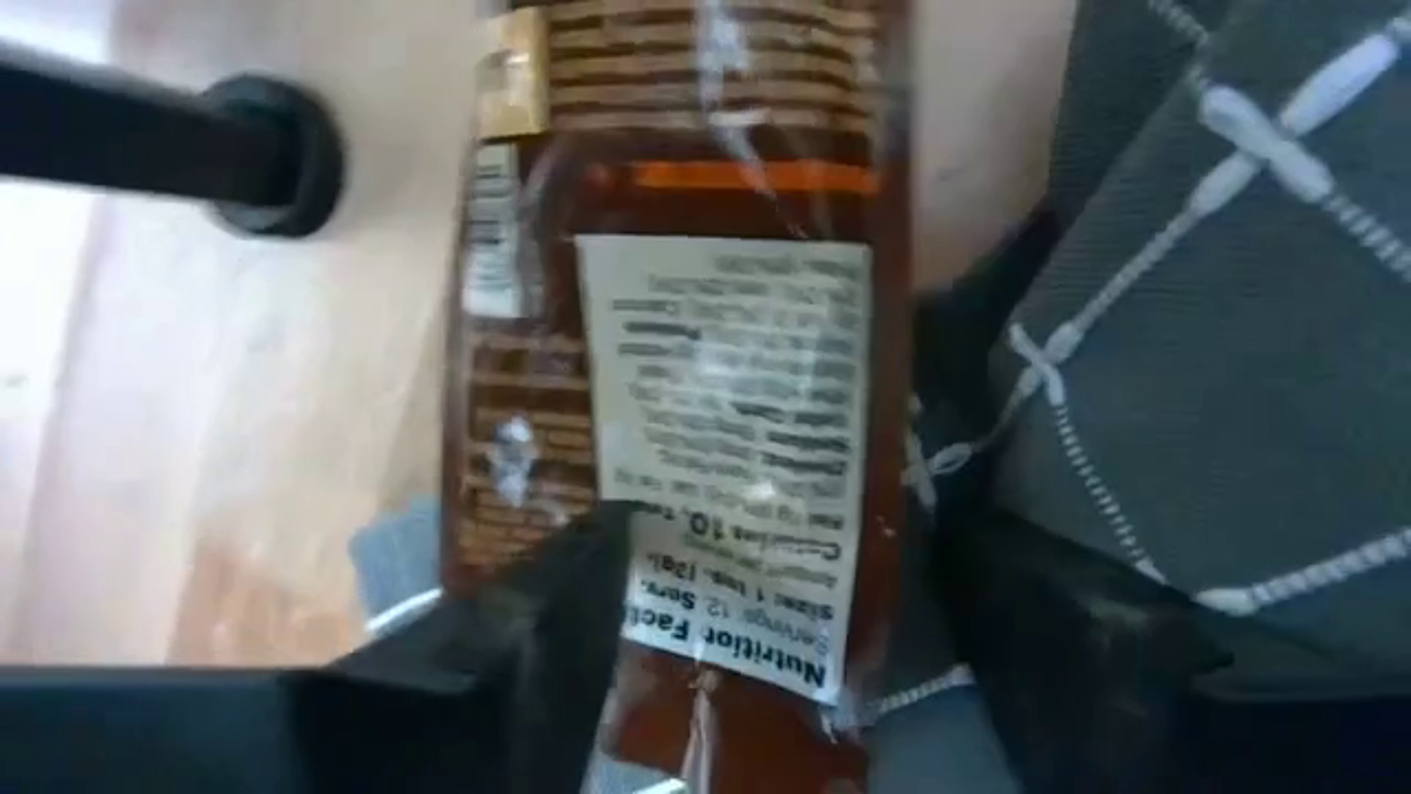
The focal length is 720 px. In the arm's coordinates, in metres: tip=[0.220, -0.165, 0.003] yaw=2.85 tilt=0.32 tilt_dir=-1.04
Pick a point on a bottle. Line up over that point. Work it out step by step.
Bottle: at (686, 331)
Where the gripper would land: (776, 527)
Error right in the picture ≈ -0.011 m
Error up in the picture ≈ 0.030 m
Picture right, in the arm's axes = (cos(yaw), sin(yaw)) = (cos(2.85), sin(2.85)) = (-0.958, 0.287)
Picture up, in the arm's axes = (-sin(yaw), cos(yaw)) = (-0.287, -0.958)
Move = error right × picture right + error up × picture up = -0.011 × (-0.958, 0.287) + 0.030 × (-0.287, -0.958) = (0.002, -0.032) m
Target = tip + move = (0.220, -0.165) + (0.002, -0.032) = (0.222, -0.197) m
Distance to move = √(0.002² + (-0.032)²) = 0.032 m
Lined up before the move (within 0.02 m)? 0.032 ≥ 0.02, so no
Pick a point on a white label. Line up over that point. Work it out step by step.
White label: at (717, 420)
Where the gripper would land: (776, 527)
Error right in the picture ≈ -0.006 m
Error up in the picture ≈ 0.018 m
Picture right, in the arm's axes = (cos(yaw), sin(yaw)) = (cos(2.85), sin(2.85)) = (-0.958, 0.287)
Picture up, in the arm's axes = (-sin(yaw), cos(yaw)) = (-0.287, -0.958)
Move = error right × picture right + error up × picture up = -0.006 × (-0.958, 0.287) + 0.018 × (-0.287, -0.958) = (0.001, -0.019) m
Target = tip + move = (0.220, -0.165) + (0.001, -0.019) = (0.221, -0.184) m
Distance to move = √(0.001² + (-0.019)²) = 0.019 m
Lined up before the move (within 0.02 m)? 0.019 < 0.02, so yes
